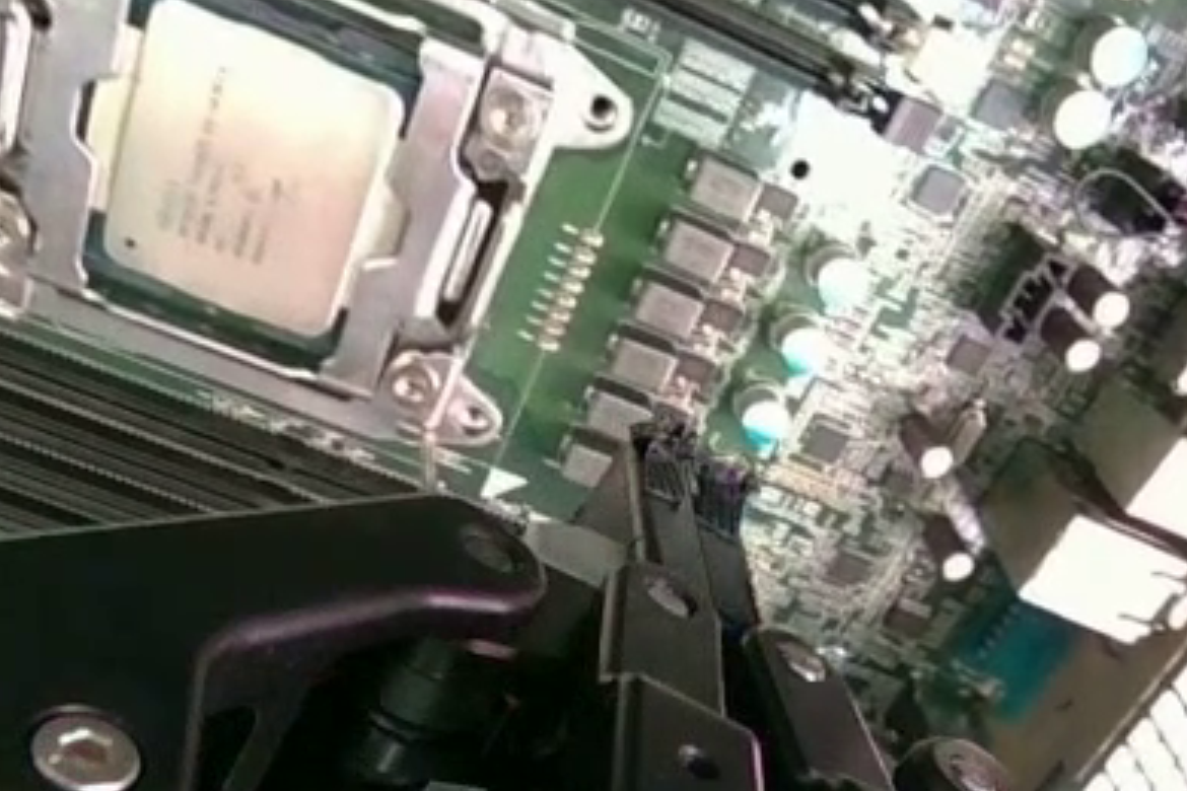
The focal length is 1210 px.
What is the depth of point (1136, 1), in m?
0.174
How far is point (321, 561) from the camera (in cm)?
9.9
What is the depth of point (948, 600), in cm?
22.9
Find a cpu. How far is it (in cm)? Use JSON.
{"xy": [248, 159], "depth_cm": 18.1}
